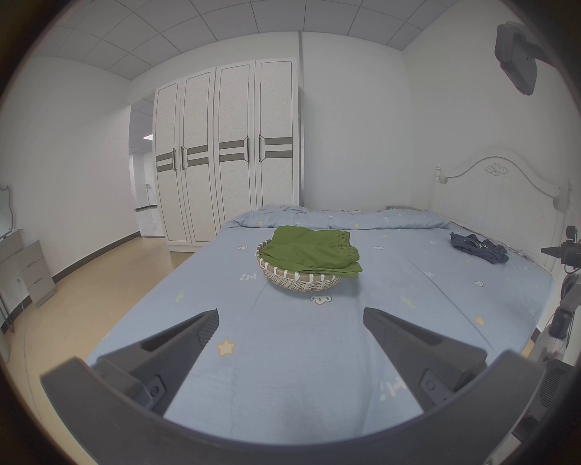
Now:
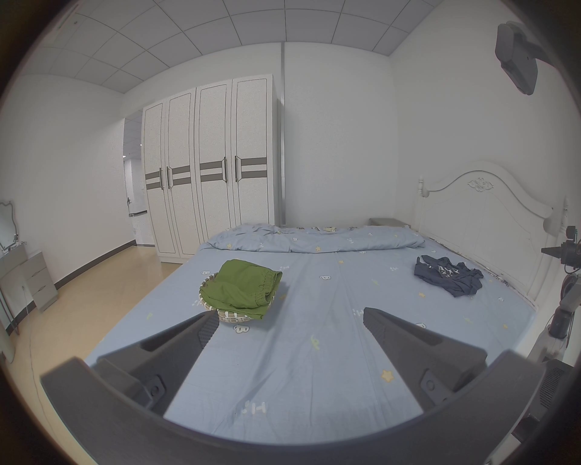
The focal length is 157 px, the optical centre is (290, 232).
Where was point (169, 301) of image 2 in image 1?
[205, 278]
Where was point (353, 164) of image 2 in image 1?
[371, 151]
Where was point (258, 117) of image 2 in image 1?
[284, 97]
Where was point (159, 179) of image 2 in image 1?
[171, 160]
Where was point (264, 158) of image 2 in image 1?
[290, 138]
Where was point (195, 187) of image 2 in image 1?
[213, 167]
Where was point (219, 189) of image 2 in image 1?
[240, 169]
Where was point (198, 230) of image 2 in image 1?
[214, 215]
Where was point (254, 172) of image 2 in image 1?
[278, 152]
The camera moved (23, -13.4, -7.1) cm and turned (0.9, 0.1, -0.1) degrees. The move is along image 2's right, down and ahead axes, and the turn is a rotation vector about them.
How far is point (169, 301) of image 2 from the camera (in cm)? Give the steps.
In image 1: (205, 278)
Lens distortion: too large to triangulate
Estimated depth ≈ 51.8 cm
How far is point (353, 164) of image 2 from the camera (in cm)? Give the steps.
In image 1: (371, 151)
Lens distortion: too large to triangulate
Estimated depth ≈ 180.3 cm
